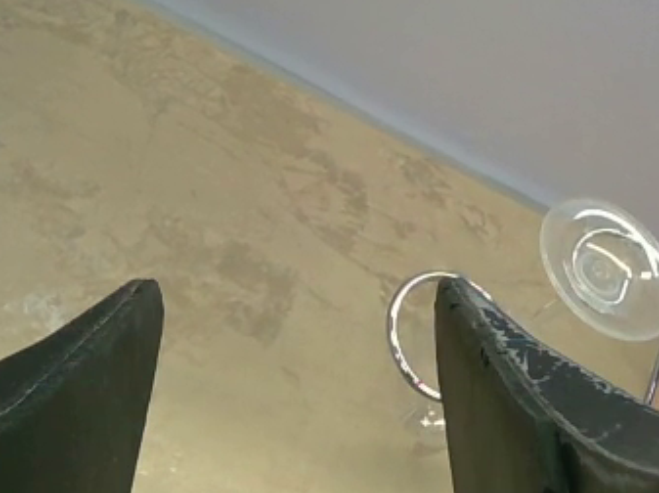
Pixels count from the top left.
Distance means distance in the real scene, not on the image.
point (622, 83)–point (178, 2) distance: 46.8 centimeters
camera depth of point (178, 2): 77.5 centimeters
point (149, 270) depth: 61.8 centimeters
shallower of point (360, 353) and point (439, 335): point (439, 335)
